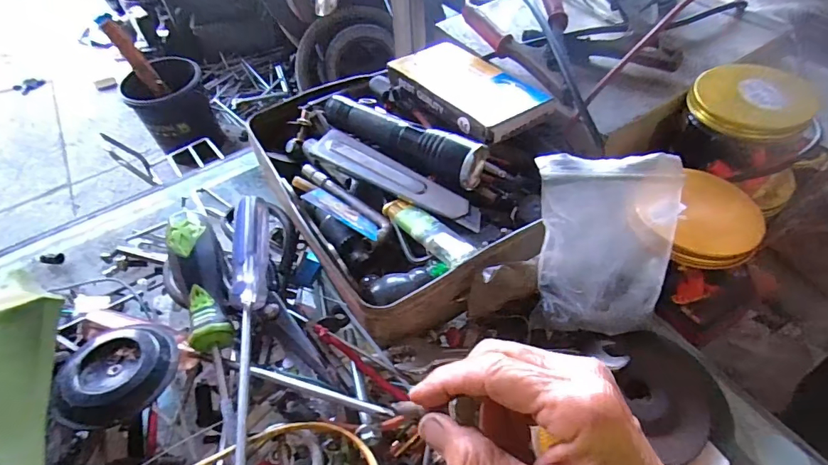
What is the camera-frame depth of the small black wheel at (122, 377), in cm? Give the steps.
Edges: (53, 415), (173, 334)
Physical size across the view ≈ 8.8 cm
Size in the image = sqrt((173 - 53)^2 + (415 - 334)^2) = 145 px
Focal length ≈ 440 px
Distance = focal length * physical size / size in the image = 440 * 8.8 / 145 = 26.7 cm
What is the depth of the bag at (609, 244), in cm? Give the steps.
Edges: (609, 158), (609, 335)
Physical size across the view ≈ 11.4 cm
Size in the image = 335 - 158 = 177 px
Distance = focal length * physical size / size in the image = 440 * 11.4 / 177 = 28.3 cm
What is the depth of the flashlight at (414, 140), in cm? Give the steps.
Edges: (324, 109), (483, 170)
Physical size across the view ≈ 13.8 cm
Size in the image = sqrt((483 - 324)^2 + (170 - 109)^2) = 170 px
Distance = focal length * physical size / size in the image = 440 * 13.8 / 170 = 35.7 cm
